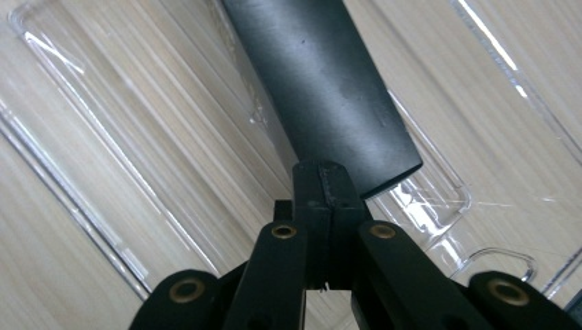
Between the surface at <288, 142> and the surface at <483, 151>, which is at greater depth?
surface at <483, 151>
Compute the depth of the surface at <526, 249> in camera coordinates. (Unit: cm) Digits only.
19.8
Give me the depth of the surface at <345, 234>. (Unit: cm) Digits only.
7.7
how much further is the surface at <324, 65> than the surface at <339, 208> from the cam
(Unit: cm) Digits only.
4.6
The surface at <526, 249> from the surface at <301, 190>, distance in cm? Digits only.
19.8
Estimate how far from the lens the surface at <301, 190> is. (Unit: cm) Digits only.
8.4
